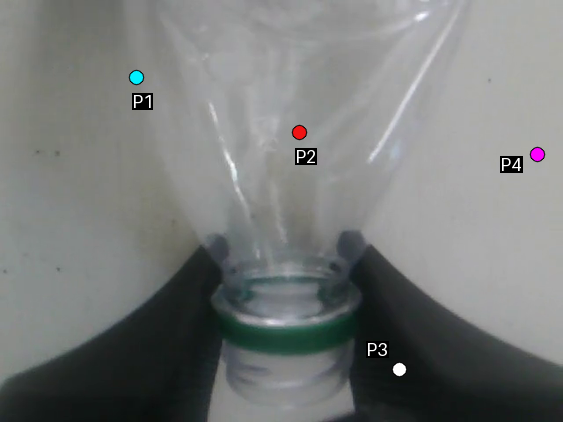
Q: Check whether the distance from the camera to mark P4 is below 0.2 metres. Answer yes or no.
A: yes
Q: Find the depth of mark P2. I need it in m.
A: About 0.130 metres.
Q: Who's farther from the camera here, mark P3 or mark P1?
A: Mark P1, it's more distant.
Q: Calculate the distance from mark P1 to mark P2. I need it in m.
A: roughly 0.050 metres
